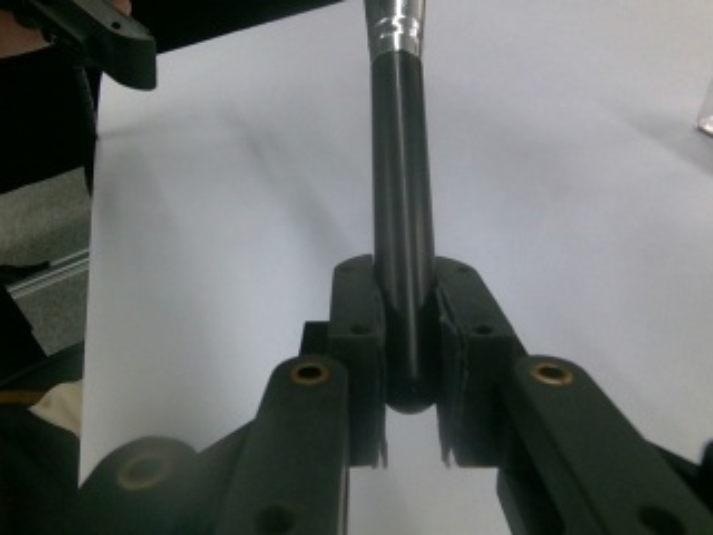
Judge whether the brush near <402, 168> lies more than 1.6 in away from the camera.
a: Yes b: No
a
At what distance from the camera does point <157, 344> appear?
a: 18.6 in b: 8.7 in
b
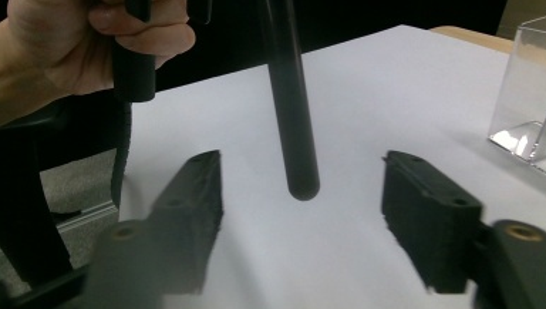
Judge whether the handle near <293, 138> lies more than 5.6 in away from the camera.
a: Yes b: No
b
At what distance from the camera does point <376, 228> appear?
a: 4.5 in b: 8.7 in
b
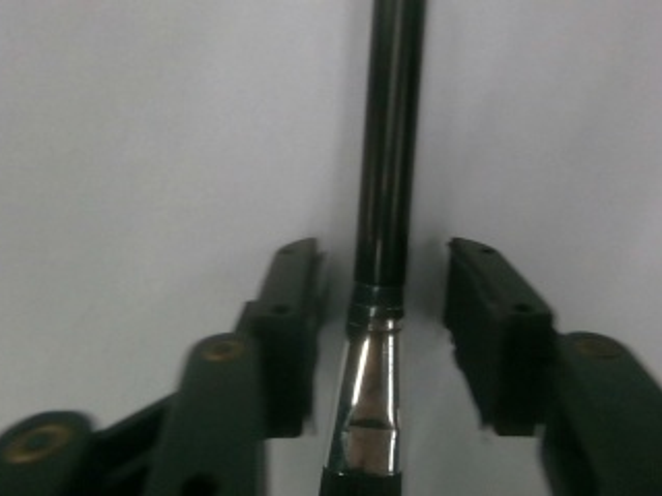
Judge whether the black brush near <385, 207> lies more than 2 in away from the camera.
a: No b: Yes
b
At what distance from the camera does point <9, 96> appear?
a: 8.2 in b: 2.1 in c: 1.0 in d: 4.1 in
d
